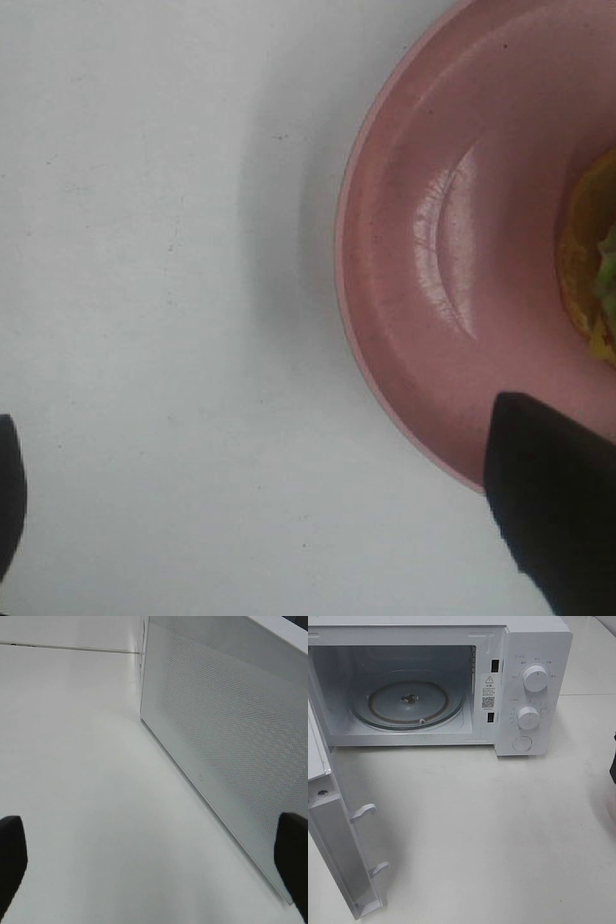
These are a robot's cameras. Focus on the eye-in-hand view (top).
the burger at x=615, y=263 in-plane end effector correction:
Right: 12.1 cm, then up: 0.5 cm.
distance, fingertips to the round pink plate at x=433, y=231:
16.2 cm.
